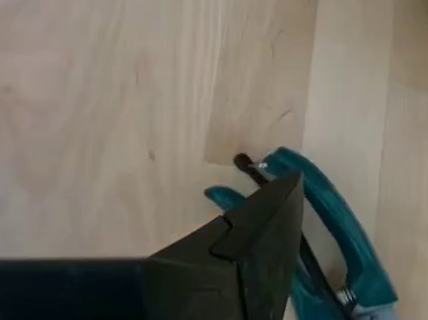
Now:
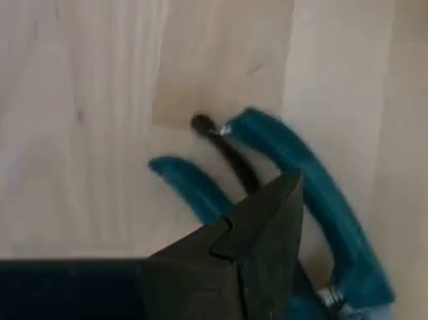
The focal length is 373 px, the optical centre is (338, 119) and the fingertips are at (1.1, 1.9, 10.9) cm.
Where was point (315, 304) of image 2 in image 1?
[335, 305]
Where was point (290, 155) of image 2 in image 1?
[313, 184]
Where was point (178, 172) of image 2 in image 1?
[227, 198]
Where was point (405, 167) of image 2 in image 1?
[402, 191]
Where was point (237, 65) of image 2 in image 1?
[268, 112]
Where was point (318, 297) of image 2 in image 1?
[337, 299]
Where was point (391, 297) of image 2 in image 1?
[394, 297]
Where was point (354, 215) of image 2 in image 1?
[364, 232]
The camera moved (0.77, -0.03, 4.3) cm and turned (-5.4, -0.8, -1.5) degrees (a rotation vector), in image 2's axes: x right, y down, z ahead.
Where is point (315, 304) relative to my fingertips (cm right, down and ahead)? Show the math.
Match in image 1: (335, 305)
Lens distortion: small
Without the rotation = (335, 305) rotated by (5.4, 0.8, 1.5) degrees = (336, 263)
Disparity in y = 263 - 304 = -41 px
Pixels from centre = 263 - 119 = 144 px
Depth = (focal length * move down - pixels from centre * move ahead) / disparity = (373 * (-0.03) - 144 * 4.3) / (-41) = (-11.19 - 619.2) / (-41) = -630.39 / (-41) = 15.4 cm
Right of the camera = (x - centre x) * depth / focal length = (315 - 338) * 15.4 / 373 = -0.9 cm
Down from the camera = (y - centre y) * depth / focal length = (304 - 119) * 15.4 / 373 = 7.6 cm
Offset = (right, down, depth) - fingertips = (-0.9, 7.6, 15.4) - (1.1, 1.9, 10.9) = (-2.0, 5.7, 4.5) cm
Between the fingers? no
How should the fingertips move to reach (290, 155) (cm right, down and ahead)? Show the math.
Match in image 1: (313, 184)
Lens distortion: small
Without the rotation = (313, 184) rotated by (5.4, 0.8, 1.5) degrees = (317, 148)
Disparity in x = 317 - 290 = 27 px
Pixels from centre = 317 - 338 = -21 px
Depth = (focal length * move right - pixels from centre * move ahead) / disparity = (373 * 0.77 - (-21) * 4.3) / 27 = (287.21 - (-90.3)) / 27 = 377.51 / 27 = 14.0 cm
Right of the camera = (x - centre x) * depth / focal length = (290 - 338) * 14.0 / 373 = -1.8 cm
Down from the camera = (y - centre y) * depth / focal length = (155 - 119) * 14.0 / 373 = 1.4 cm
Offset = (right, down, depth) - fingertips = (-1.8, 1.4, 14.0) - (1.1, 1.9, 10.9) = (-2.9, -0.5, 3.1) cm
Between the fingers? no
